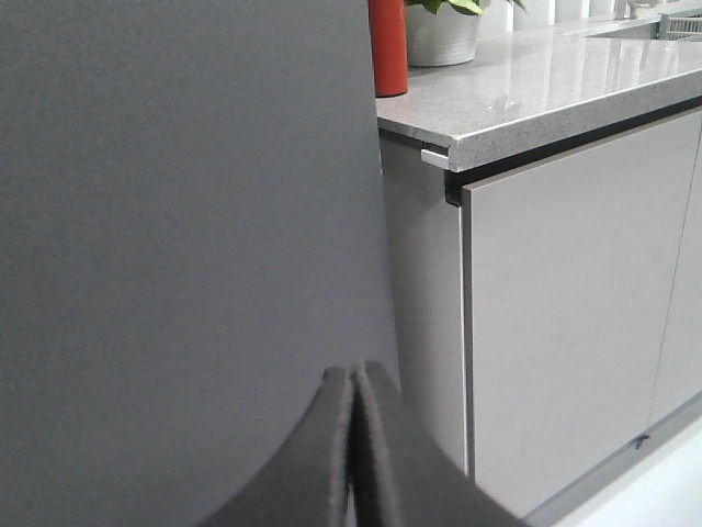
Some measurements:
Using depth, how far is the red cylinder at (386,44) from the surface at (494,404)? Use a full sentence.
Going straight from the red cylinder at (386,44) to the surface at (494,404) covers 60.0 centimetres.
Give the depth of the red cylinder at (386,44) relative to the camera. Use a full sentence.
Measured from the camera, the red cylinder at (386,44) is 84.1 centimetres away.
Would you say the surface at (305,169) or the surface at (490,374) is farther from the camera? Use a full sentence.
Of the two, the surface at (305,169) and the surface at (490,374), the farther is the surface at (490,374).
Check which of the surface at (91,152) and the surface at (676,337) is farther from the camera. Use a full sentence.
Measured from the camera, the farther of the surface at (91,152) and the surface at (676,337) is the surface at (676,337).
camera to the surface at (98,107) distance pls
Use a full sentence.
The surface at (98,107) lies at roughly 41.1 centimetres from the camera.
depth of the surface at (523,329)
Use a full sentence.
Looking through the camera, the surface at (523,329) is about 84.7 centimetres away.
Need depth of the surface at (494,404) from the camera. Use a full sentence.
The camera is separated from the surface at (494,404) by 88.0 centimetres.
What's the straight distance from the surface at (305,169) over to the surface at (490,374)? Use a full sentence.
The actual distance between the surface at (305,169) and the surface at (490,374) is close to 48.5 centimetres.
